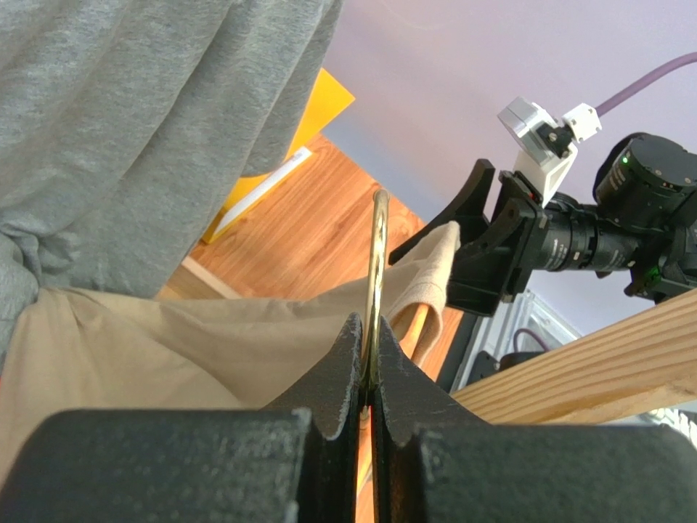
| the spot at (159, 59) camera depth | 11.3 inches |
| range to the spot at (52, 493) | 1.2 inches |
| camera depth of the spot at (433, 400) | 3.3 inches |
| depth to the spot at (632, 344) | 8.2 inches |
